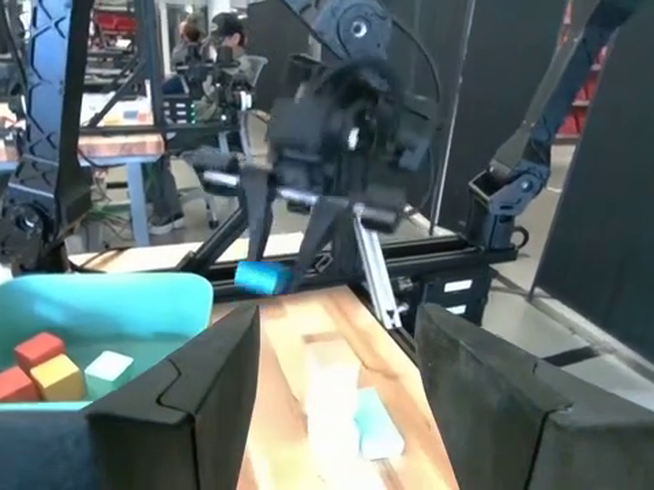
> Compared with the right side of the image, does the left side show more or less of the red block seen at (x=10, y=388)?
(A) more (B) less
(A) more
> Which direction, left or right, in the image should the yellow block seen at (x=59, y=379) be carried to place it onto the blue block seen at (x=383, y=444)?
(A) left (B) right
(B) right
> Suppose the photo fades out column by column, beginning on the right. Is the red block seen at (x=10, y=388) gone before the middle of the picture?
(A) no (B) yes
(A) no
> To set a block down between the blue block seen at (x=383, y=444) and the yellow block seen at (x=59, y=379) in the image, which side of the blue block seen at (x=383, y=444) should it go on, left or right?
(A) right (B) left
(B) left
